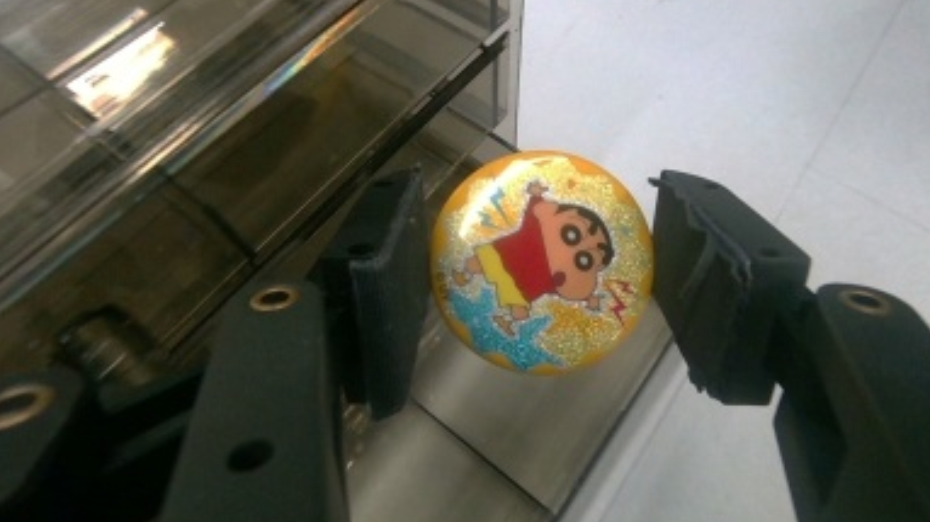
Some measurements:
Input: Set the gripper width for the round cartoon badge: how wide is it? Measure in centimetres. Answer in JSON.
Output: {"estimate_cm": 4.3}
Input: depth of the round cartoon badge
Measure in centimetres. Answer in JSON.
Output: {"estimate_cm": 9.7}
